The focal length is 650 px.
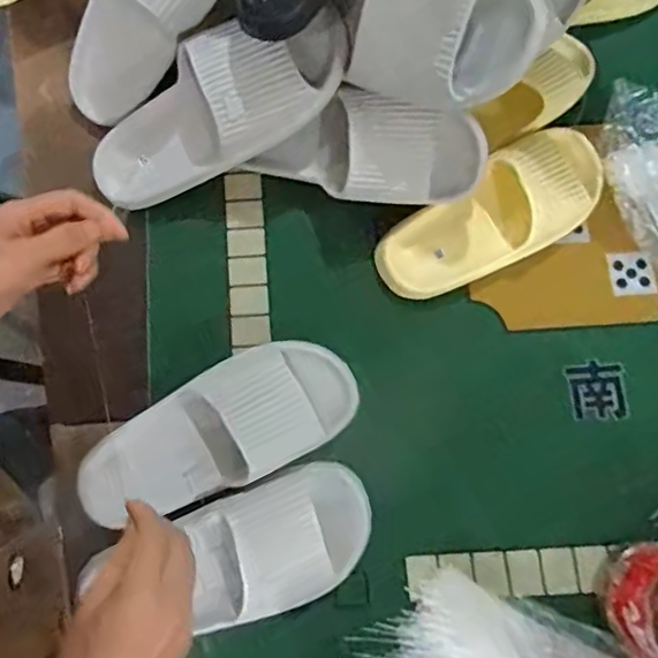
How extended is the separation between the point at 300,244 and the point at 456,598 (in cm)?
35.8

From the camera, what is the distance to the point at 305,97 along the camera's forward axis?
1.931 feet

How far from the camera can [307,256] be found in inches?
26.50

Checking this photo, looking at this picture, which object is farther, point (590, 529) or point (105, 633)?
point (590, 529)

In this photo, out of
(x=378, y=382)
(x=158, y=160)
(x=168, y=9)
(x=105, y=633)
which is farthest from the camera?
(x=378, y=382)

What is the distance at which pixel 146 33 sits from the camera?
58.9 centimetres

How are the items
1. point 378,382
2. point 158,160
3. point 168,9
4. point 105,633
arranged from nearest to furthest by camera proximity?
1. point 105,633
2. point 168,9
3. point 158,160
4. point 378,382

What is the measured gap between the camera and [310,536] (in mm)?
603

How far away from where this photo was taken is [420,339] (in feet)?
2.301

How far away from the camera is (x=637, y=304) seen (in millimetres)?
706

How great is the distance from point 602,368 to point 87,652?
539 millimetres

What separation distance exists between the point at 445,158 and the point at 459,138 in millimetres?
22

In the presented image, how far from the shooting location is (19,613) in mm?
384

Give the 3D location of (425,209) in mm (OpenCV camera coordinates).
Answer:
(95, -124, 670)

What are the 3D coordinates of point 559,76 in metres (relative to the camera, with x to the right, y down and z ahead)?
(0.238, -0.267, 0.696)

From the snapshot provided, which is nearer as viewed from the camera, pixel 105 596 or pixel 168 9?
pixel 105 596

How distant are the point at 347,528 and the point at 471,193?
343 mm

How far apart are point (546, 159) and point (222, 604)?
528 millimetres

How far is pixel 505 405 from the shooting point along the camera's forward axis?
2.261 feet

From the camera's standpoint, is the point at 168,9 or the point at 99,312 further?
the point at 99,312

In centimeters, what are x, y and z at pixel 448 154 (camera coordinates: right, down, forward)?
(11.5, -17.3, 64.4)

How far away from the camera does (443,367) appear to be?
0.701 metres

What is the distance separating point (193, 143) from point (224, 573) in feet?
1.329
